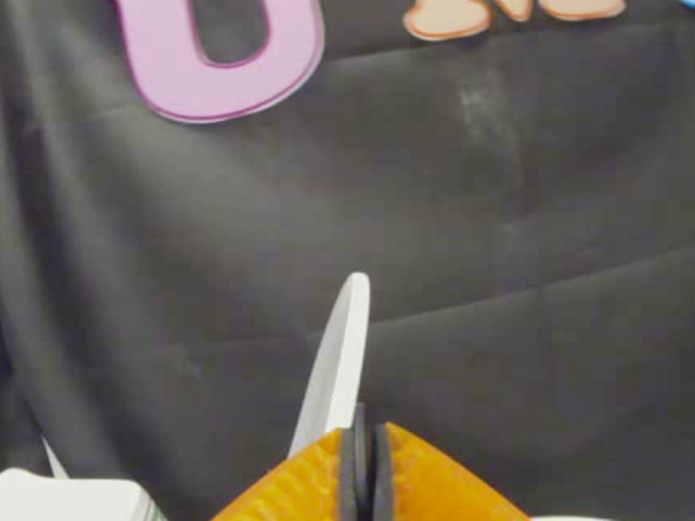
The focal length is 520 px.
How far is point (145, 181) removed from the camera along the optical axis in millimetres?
572

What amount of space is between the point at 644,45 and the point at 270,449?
2.561ft

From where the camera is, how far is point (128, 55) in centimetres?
56.5

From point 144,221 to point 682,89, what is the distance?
0.74 metres

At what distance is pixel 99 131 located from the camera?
1.855 feet

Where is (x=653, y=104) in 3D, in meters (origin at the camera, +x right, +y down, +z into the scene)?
(0.410, -0.228, 0.577)

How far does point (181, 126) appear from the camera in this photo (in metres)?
0.57

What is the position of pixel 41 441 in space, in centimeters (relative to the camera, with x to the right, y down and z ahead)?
(-37.3, 26.7, 51.7)

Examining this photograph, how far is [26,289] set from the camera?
1.732 feet

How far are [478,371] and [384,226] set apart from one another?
225mm

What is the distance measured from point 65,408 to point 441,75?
0.64 m

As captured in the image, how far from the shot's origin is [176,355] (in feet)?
1.90

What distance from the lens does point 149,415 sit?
576mm

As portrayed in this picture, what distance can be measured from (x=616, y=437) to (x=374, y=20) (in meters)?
0.70

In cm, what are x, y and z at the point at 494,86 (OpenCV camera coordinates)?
(17.6, -23.7, 57.4)

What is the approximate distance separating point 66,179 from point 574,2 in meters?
0.71

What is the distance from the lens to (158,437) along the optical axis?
0.58m

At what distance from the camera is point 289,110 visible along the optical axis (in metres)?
0.57
